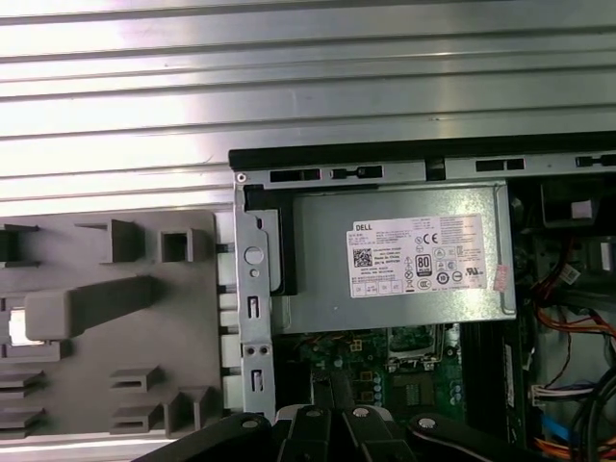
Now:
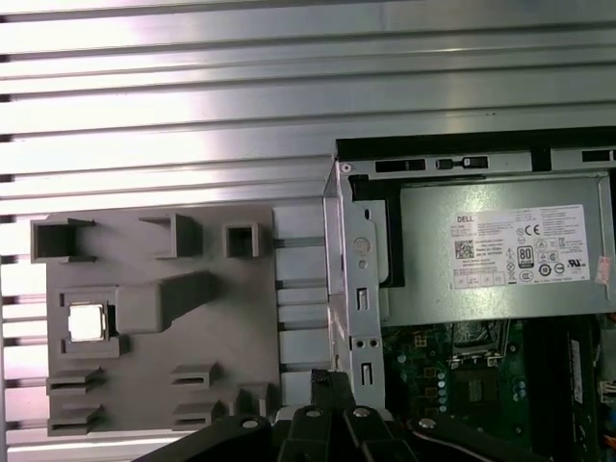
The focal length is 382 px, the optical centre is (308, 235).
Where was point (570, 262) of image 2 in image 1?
[468, 270]
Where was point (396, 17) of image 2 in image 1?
[338, 24]
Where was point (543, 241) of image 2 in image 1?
[441, 249]
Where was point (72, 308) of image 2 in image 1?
[13, 312]
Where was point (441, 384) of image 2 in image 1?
[377, 388]
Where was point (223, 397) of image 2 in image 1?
[164, 400]
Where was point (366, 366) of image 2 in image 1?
[256, 373]
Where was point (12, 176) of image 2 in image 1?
out of view
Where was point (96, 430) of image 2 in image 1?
[36, 434]
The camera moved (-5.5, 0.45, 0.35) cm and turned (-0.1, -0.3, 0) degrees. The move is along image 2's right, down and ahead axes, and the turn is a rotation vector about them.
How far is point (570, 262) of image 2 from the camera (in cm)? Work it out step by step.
Match in image 1: (468, 270)
Lens distortion: small
With the camera's turn undone = (468, 270) rotated by (0.1, 0.3, 0) degrees = (470, 269)
Disparity in x = 470 − 570 = -100 px
Pixels from centre = 470 − 308 = 162 px
Depth = (focal length × move right − pixels from centre × move ahead) / disparity = (382 × (-5.5) − 162 × 0.35) / (-100) = (-2101 − 56.7) / (-100) = -2157.7 / (-100) = 21.6 cm
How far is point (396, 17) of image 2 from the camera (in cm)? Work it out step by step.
Match in image 1: (338, 24)
Lens distortion: small
With the camera's turn undone = (338, 24) rotated by (0.1, 0.3, 0) degrees = (340, 23)
Disparity in x = 340 − 396 = -56 px
Pixels from centre = 340 − 308 = 32 px
Depth = (focal length × move right − pixels from centre × move ahead) / disparity = (382 × (-5.5) − 32 × 0.35) / (-56) = (-2101 − 11.2) / (-56) = -2112.2 / (-56) = 37.7 cm
